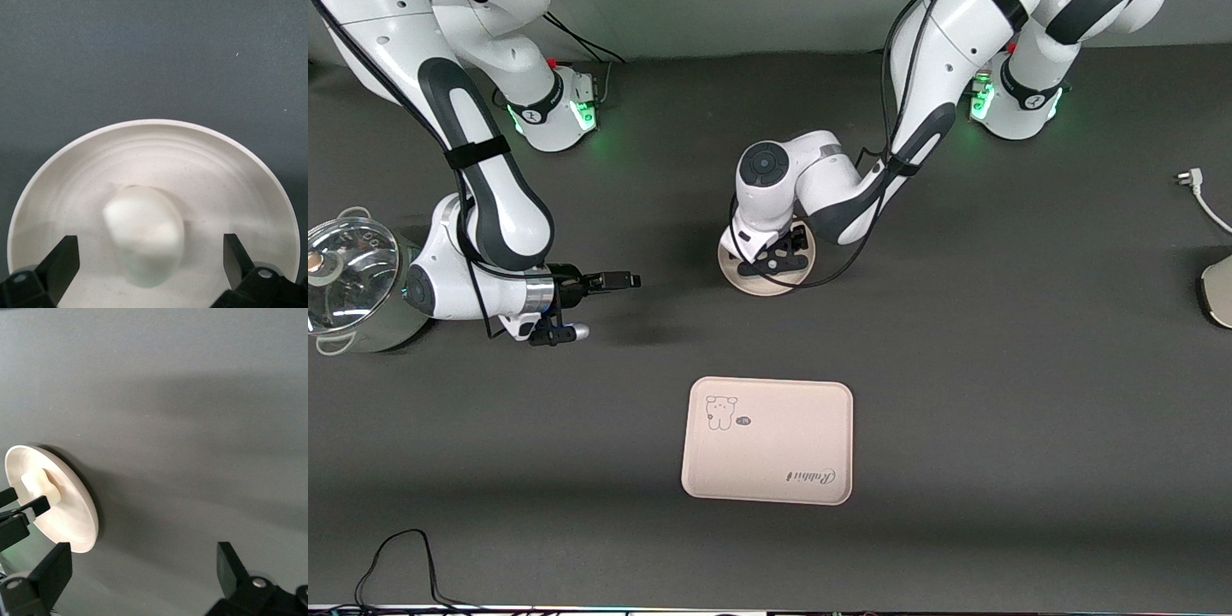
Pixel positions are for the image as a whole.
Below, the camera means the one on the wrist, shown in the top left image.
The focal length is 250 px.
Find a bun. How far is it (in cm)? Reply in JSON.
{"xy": [146, 233], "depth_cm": 18.3}
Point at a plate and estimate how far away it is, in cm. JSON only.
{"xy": [153, 128], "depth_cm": 16.3}
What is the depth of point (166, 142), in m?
0.17
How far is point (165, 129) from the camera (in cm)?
16.4
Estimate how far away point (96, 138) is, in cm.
16.3
